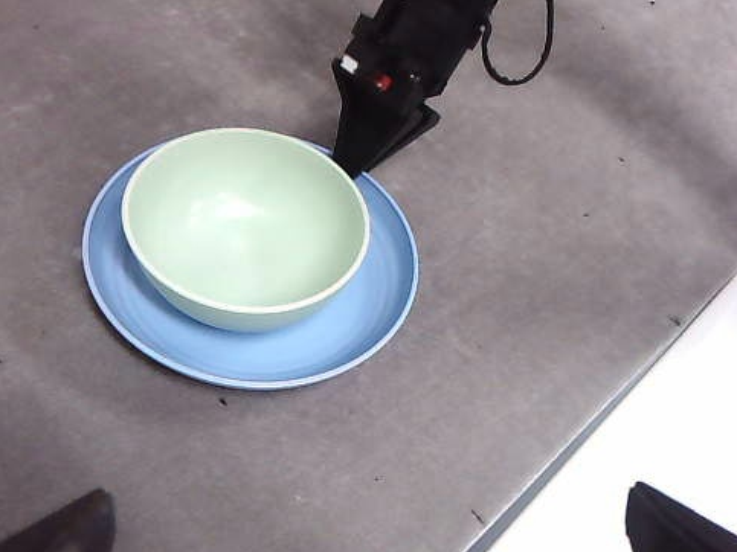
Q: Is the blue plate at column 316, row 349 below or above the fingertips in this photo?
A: The blue plate at column 316, row 349 appears above the fingertips in the photo.
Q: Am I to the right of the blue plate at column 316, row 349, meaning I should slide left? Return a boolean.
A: true
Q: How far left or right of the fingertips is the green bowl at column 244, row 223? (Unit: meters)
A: About 0.087 m to the left.
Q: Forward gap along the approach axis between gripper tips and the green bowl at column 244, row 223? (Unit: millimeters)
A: I'd say 356 mm.
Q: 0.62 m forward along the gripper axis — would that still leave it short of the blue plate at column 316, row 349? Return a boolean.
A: false
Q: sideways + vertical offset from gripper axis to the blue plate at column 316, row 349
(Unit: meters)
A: It's 0.035 m to the left and 0.082 m down in the gripper's frame.
